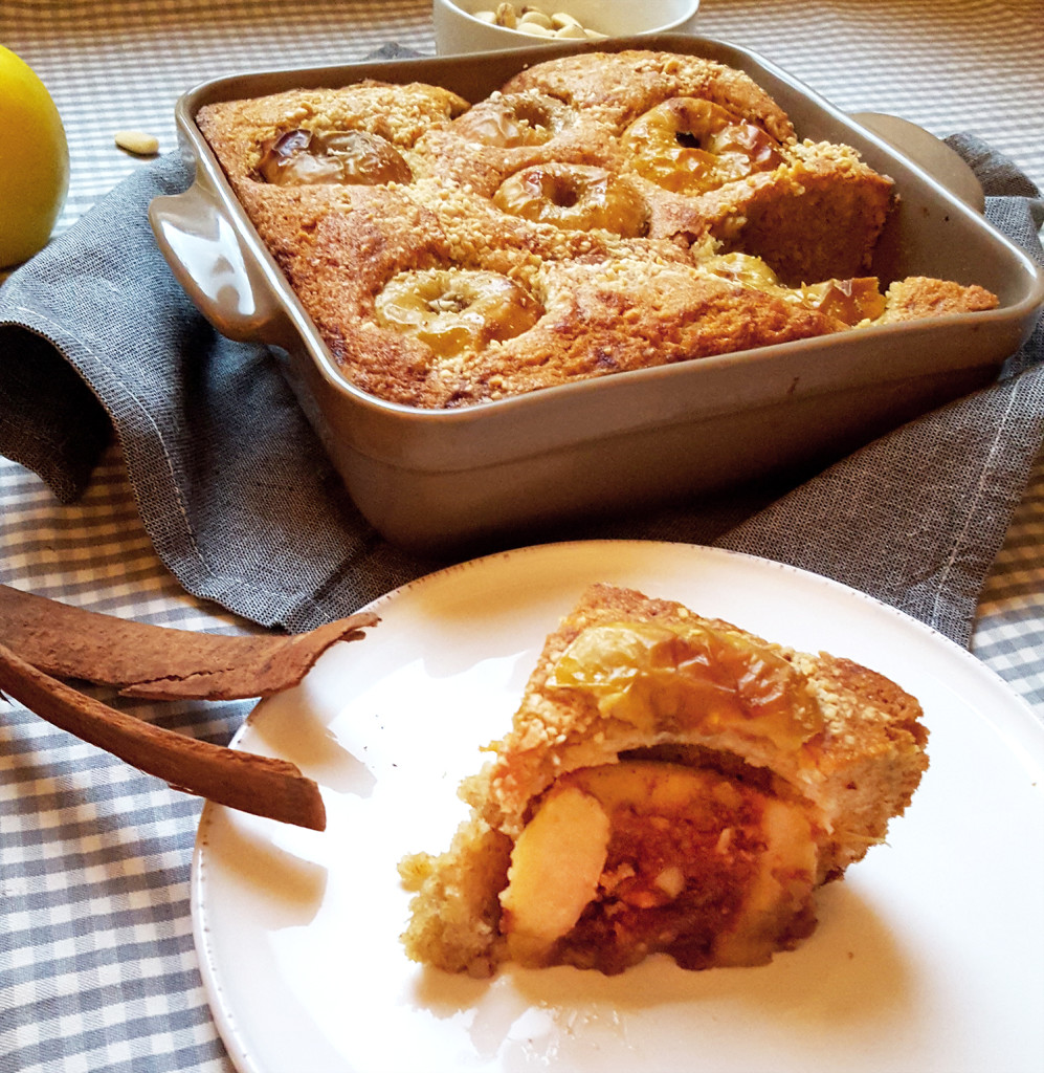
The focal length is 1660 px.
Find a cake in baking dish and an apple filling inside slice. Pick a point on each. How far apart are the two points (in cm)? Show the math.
Cake in baking dish: pixel (560, 222), depth ~ 51.7 cm
Apple filling inside slice: pixel (660, 872), depth ~ 38.5 cm
Gap across the image ~ 17.7 cm
Depth gap = 51.7 - 38.5 = 13.2 cm
Distance = sqrt(gap across the image**2 + depth gap**2) = sqrt(17.7**2 + 13.2**2) = 22.1 cm
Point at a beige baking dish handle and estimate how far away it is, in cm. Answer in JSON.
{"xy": [218, 266], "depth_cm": 48.3}
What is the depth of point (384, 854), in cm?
39.4
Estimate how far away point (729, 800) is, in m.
0.386
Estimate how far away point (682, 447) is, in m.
0.472
